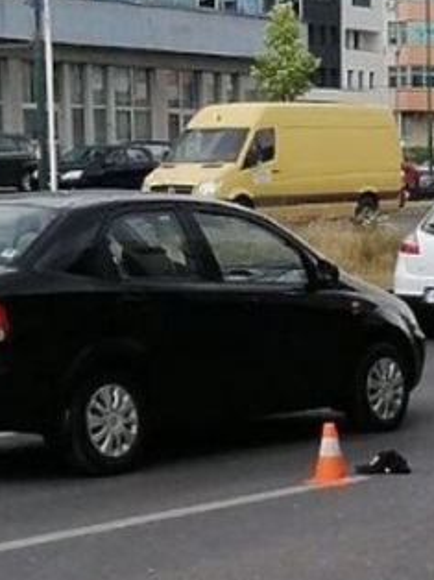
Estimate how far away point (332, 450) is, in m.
10.102
